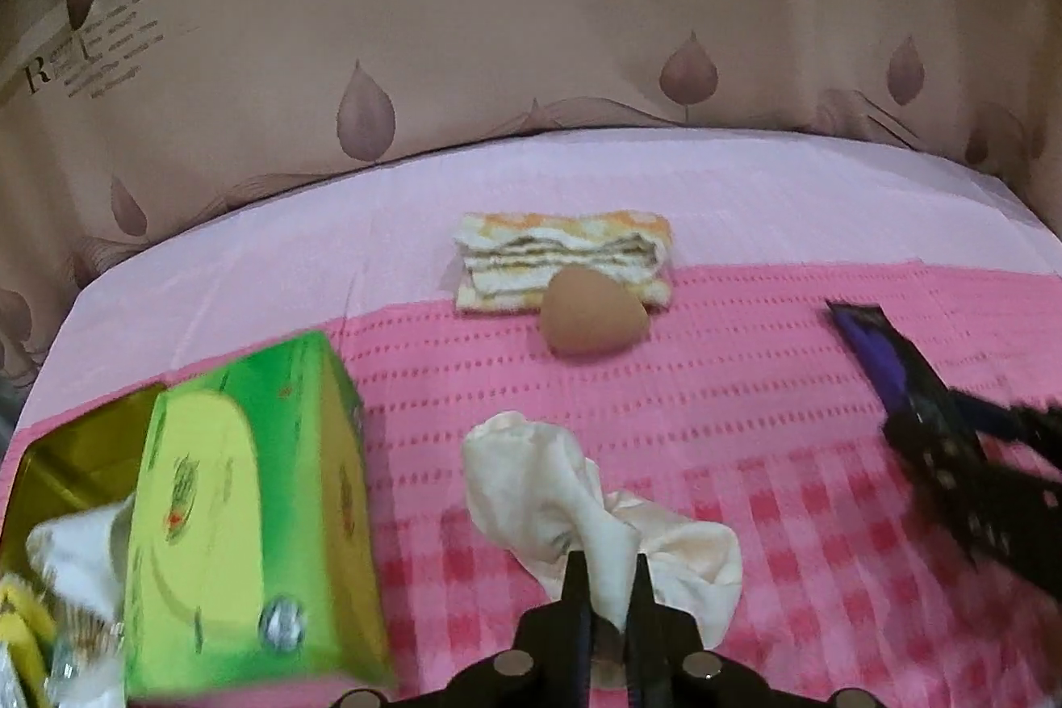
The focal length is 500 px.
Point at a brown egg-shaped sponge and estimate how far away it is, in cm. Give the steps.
Pixel: (593, 314)
Edge pixels: (541, 310), (645, 310)
Apparent size = 645 - 541 = 104 px
Physical size ≈ 5.0 cm
Depth = focal length · physical size / apparent size = 500 · 5.0 / 104 = 24.0 cm
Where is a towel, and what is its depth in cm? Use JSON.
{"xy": [512, 256], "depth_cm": 25.4}
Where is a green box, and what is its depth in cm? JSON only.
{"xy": [252, 599], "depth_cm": 10.9}
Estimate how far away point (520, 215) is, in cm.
27.6
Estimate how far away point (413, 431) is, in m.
0.22
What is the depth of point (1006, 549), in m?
0.13
